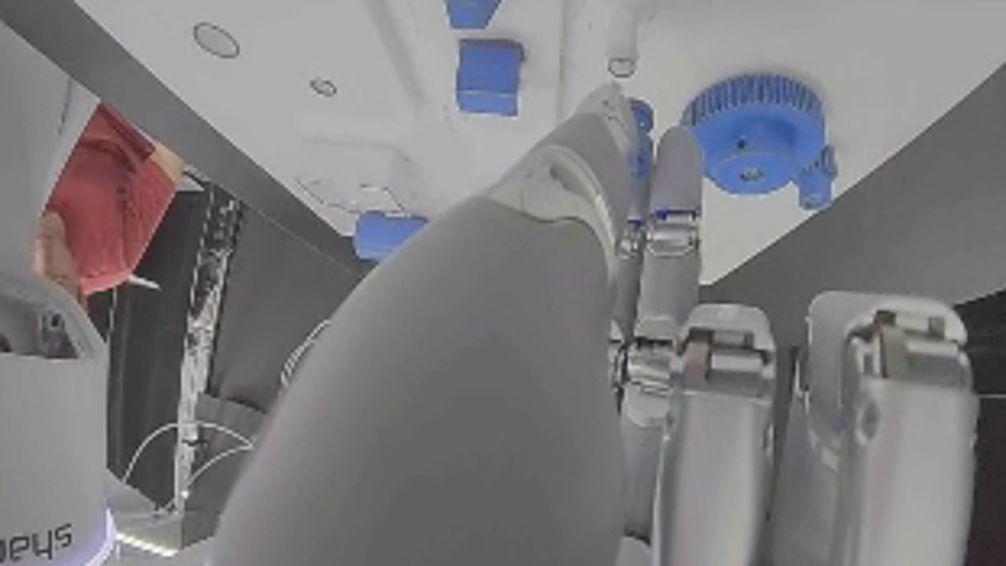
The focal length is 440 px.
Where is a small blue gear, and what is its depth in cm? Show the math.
Location: (752, 134)
Edges: (737, 78), (784, 185)
Apparent size = sqrt((784 - 737)^2 + (185 - 78)^2) = 117 px
Real size: about 4.3 cm
Depth = focal length * real size / apparent size = 440 * 4.3 / 117 = 16.2 cm
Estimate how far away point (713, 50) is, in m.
0.138
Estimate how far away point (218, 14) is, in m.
0.144
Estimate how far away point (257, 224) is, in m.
1.477
